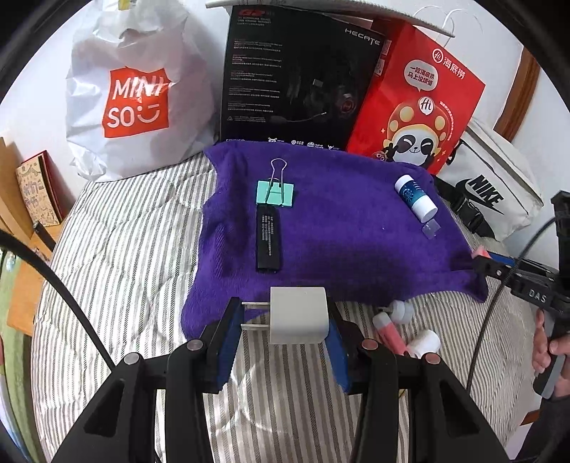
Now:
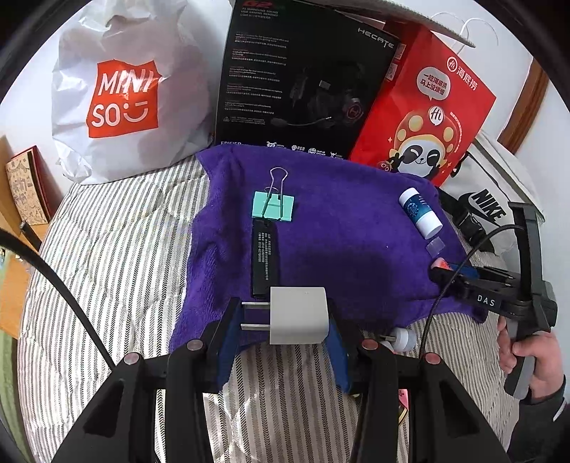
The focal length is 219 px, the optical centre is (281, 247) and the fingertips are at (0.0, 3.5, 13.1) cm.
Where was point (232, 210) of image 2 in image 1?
[238, 197]
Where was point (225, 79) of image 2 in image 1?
[227, 82]
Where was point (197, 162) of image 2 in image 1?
[205, 158]
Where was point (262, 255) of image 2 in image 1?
[266, 234]
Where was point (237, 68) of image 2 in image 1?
[238, 72]
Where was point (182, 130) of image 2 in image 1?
[191, 130]
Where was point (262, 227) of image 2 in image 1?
[265, 211]
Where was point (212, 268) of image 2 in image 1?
[221, 243]
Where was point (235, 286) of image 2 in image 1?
[241, 261]
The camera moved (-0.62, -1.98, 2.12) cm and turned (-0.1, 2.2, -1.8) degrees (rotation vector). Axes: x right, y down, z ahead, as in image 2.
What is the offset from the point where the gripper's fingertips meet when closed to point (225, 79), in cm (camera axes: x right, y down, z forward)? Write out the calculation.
Same point in image 1: (227, 82)
Lens distortion: too large to triangulate
Depth ≈ 19.8 cm
Right of the camera ≈ -6.7 cm
Down from the camera ≈ -20.1 cm
From the fingertips = (right, down, depth) - fingertips = (-6.7, -20.1, 19.8) - (0.0, 3.5, 13.1) = (-6.7, -23.6, 6.7) cm
Between the fingers? no
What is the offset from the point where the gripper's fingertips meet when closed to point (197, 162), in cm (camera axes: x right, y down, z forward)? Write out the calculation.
Same point in image 1: (205, 158)
Lens distortion: too large to triangulate
Depth ≈ 26.8 cm
Right of the camera ≈ -11.5 cm
Down from the camera ≈ -11.7 cm
From the fingertips = (right, down, depth) - fingertips = (-11.5, -11.7, 26.8) - (0.0, 3.5, 13.1) = (-11.5, -15.2, 13.7) cm
Between the fingers? no
